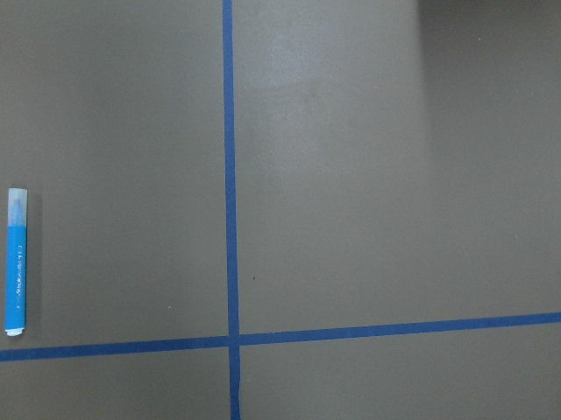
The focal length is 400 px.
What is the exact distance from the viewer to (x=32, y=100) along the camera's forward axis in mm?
400

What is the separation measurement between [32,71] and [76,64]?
43 millimetres

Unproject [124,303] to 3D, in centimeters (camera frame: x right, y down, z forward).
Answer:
(-14.6, 8.9, 37.8)

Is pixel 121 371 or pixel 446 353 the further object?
pixel 446 353

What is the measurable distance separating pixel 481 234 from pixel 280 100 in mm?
251

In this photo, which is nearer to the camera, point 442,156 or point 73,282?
point 73,282

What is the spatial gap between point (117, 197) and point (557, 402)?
47.8 cm

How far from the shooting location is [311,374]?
0.38 meters

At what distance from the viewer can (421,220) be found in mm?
415

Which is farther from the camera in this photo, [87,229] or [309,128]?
[309,128]

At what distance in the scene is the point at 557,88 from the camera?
452 mm

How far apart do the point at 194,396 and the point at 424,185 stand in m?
0.31

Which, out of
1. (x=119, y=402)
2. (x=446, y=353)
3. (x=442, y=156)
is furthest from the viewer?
(x=442, y=156)

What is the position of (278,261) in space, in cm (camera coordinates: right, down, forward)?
(-0.2, 5.2, 39.6)

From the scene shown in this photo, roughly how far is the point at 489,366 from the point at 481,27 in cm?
36.6

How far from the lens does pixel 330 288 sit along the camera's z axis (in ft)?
1.30

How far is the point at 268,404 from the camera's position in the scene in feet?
1.23

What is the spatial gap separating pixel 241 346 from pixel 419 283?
0.18 metres

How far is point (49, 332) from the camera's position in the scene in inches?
14.50

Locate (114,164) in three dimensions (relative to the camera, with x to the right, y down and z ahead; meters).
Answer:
(-0.163, -0.044, 0.397)

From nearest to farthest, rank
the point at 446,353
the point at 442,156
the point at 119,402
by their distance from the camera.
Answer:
the point at 119,402 < the point at 446,353 < the point at 442,156

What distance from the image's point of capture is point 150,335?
14.78 inches

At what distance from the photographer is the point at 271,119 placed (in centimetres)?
41.8
